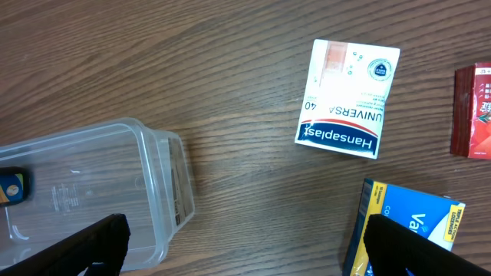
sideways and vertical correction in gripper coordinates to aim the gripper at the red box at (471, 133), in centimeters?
To line the gripper up with the red box at (471, 133) in its own frame, it should move 20.9 centimeters to the right and 2.1 centimeters down.

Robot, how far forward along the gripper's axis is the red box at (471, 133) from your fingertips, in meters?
The red box at (471, 133) is 0.138 meters ahead.

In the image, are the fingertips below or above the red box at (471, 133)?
In the image, the fingertips are below the red box at (471, 133).

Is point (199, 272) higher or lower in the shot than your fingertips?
Point (199, 272) is lower in the shot.

